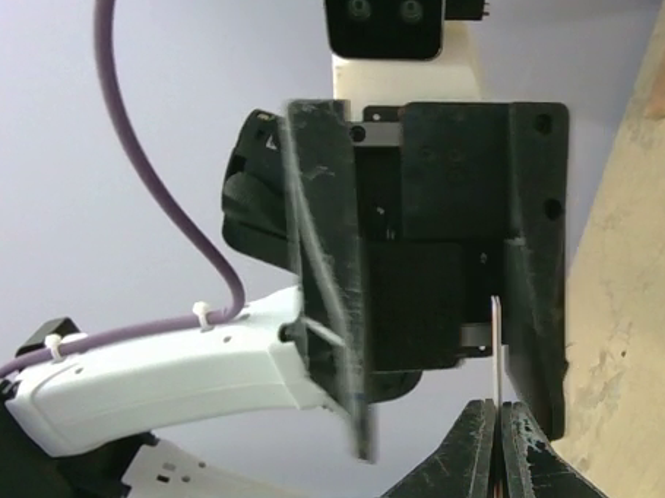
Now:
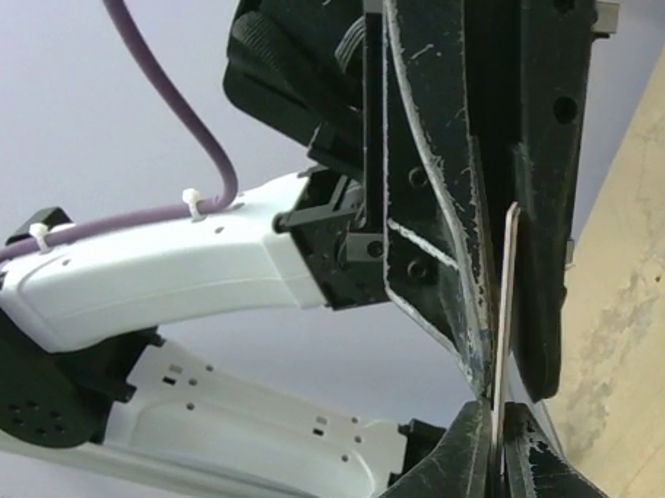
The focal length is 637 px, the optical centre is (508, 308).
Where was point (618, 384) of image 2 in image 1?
[596, 457]
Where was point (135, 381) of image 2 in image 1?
[129, 481]
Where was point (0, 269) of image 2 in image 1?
[13, 378]
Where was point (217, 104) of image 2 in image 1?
[205, 223]
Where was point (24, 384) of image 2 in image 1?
[22, 493]
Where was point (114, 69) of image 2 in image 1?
[110, 197]
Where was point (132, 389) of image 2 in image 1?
[126, 488]
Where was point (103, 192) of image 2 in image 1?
[96, 310]
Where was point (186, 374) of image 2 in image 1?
[179, 471]
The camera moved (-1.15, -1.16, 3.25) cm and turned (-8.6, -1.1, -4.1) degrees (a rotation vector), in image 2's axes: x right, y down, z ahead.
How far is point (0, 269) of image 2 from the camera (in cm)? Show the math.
Same point in image 1: (13, 378)
Lens distortion: too large to triangulate
Depth by eye ≈ 34.9 cm
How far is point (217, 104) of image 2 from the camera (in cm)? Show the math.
Same point in image 1: (205, 223)
Lens distortion: small
Corrected for the turn = (205, 223) rotated by (8.6, 1.1, 4.1) degrees = (220, 102)
Shift in x = 220 - 217 = 3 px, too small to triangulate
Depth by eye ≈ 65.1 cm
